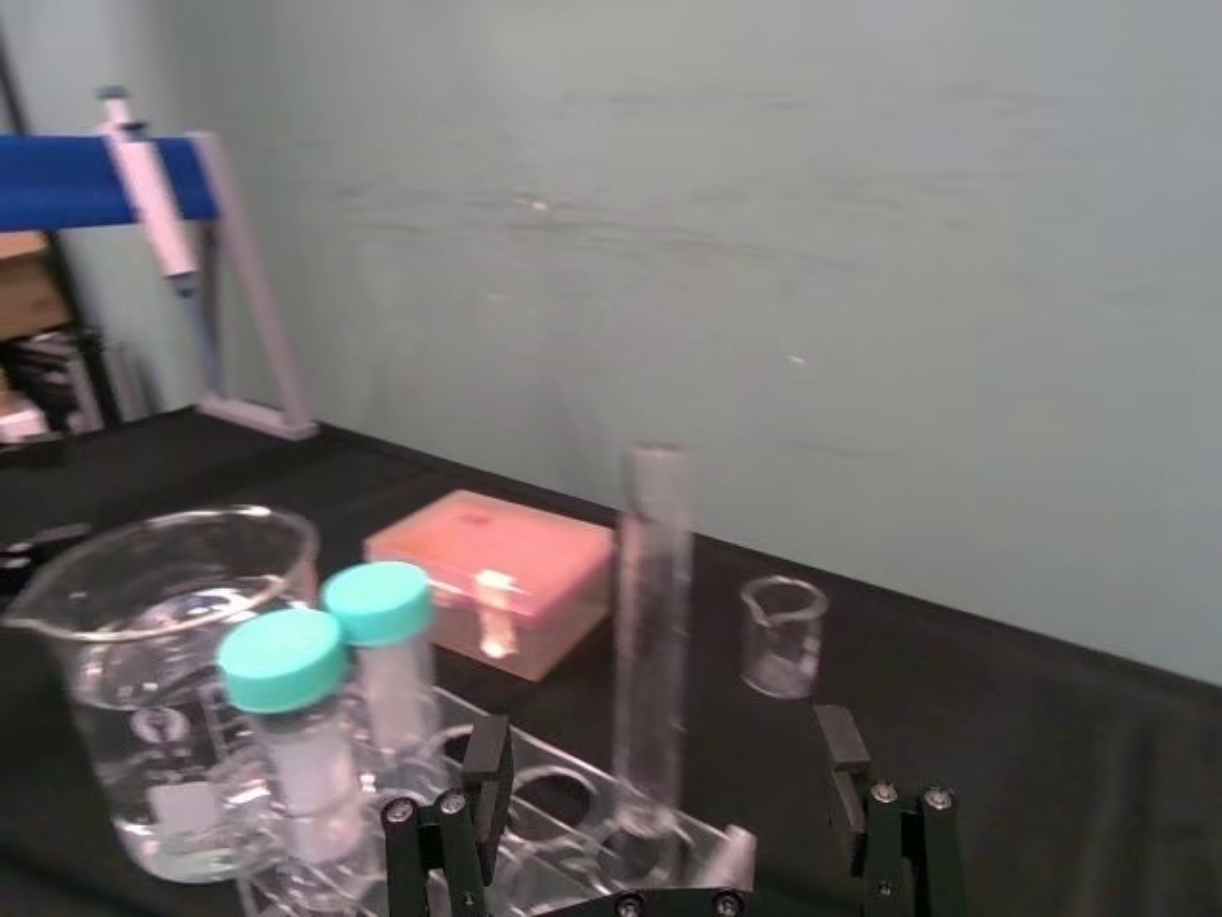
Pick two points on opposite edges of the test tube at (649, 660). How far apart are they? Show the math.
True size ≈ 1.9 cm
Edges: (617, 660), (684, 662)
Size in the image = √((684 − 617)² + (662 − 660)²) = 67 px
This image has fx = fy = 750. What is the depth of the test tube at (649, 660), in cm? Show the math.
Distance from the camera = focal length × true size / size in the image = 750 × 1.9 / 67 = 21.3 cm
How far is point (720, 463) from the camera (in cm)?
85.3
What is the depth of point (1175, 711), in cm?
36.8
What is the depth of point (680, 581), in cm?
20.8
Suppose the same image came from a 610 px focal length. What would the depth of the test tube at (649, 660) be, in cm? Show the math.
Distance from the camera = focal length × true size / size in the image = 610 × 1.9 / 67 = 17.3 cm
